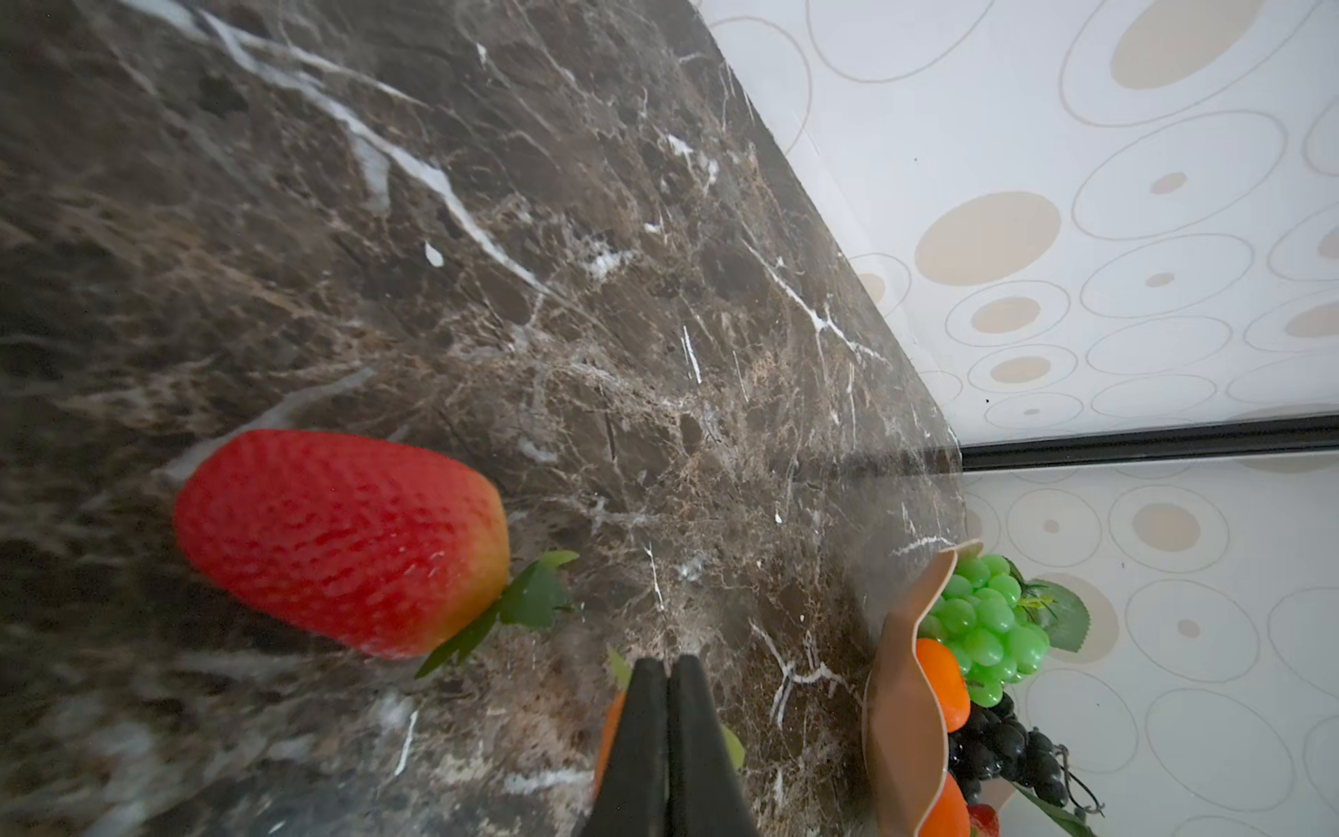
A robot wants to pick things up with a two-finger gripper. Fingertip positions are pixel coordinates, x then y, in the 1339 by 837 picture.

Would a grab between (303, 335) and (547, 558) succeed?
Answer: No

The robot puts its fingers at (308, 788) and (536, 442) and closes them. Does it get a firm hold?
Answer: Yes

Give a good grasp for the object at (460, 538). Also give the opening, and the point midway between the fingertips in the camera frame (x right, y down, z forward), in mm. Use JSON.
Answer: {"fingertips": [[274, 694], [454, 422]], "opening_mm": 64, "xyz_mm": [-67, 26, 109]}

